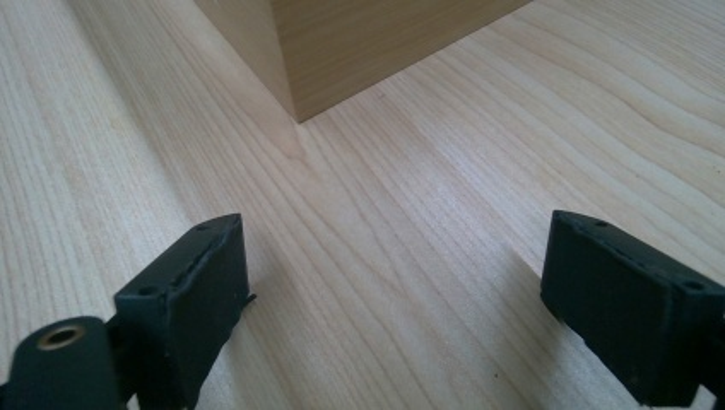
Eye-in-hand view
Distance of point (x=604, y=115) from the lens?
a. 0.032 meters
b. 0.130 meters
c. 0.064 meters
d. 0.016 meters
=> b. 0.130 meters
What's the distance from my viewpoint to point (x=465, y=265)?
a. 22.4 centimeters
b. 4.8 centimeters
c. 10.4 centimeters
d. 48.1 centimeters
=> c. 10.4 centimeters
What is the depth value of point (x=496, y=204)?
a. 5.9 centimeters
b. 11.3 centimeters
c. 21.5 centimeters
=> b. 11.3 centimeters
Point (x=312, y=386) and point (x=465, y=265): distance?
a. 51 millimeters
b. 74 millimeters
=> a. 51 millimeters
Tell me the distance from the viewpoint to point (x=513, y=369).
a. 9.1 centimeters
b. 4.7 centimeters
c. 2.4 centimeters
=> a. 9.1 centimeters
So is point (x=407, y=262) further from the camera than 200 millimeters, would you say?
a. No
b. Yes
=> a. No
